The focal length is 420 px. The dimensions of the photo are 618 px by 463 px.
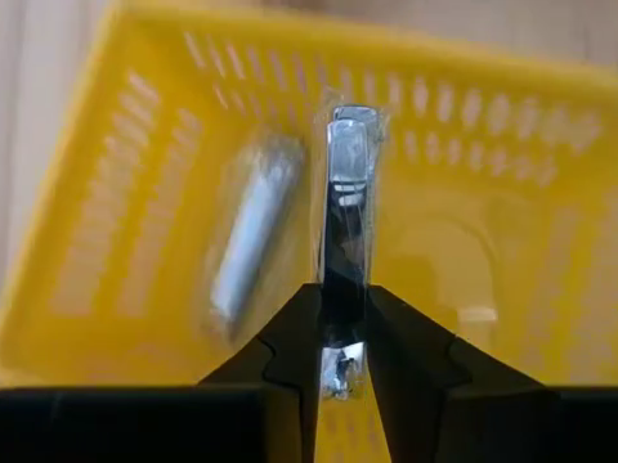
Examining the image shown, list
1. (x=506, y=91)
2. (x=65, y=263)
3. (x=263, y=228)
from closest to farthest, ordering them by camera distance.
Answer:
1. (x=506, y=91)
2. (x=65, y=263)
3. (x=263, y=228)

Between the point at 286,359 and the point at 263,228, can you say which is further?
the point at 263,228

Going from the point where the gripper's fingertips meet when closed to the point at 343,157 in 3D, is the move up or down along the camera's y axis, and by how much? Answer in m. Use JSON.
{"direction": "up", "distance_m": 0.039}

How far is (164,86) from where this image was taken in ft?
0.457

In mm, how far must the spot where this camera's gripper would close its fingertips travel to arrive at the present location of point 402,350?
37

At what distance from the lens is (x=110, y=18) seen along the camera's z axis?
11.9 centimetres

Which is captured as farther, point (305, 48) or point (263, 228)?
point (263, 228)

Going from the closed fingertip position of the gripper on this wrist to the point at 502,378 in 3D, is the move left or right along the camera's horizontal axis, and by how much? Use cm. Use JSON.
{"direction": "right", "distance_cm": 1.9}

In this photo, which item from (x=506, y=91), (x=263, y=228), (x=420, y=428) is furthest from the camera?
(x=263, y=228)

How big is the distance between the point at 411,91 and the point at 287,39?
0.116 feet

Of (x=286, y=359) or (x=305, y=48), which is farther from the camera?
(x=305, y=48)

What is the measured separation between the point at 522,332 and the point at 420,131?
7.2 cm

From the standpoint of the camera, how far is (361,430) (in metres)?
0.130

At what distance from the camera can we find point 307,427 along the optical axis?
0.071 m

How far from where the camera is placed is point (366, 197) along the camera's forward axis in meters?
0.105

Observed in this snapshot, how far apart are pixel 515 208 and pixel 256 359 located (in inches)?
4.47

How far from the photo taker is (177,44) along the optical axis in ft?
0.406

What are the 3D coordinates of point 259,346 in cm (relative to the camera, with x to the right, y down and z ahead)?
(-0.9, 2.0, 7.2)

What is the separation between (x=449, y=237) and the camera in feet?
0.481

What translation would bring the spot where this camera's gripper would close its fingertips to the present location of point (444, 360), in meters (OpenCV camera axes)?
(0.012, 0.000, -0.043)

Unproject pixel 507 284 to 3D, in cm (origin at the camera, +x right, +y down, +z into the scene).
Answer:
(6.7, 1.8, 14.1)

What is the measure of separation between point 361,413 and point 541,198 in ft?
0.298

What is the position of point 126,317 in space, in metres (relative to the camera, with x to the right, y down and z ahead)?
(-0.064, 0.030, 0.146)

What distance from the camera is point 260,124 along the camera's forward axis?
0.153 metres

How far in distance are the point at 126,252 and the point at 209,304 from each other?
0.034m

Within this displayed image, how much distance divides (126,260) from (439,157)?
111mm

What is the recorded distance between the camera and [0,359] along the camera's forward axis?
10.8cm
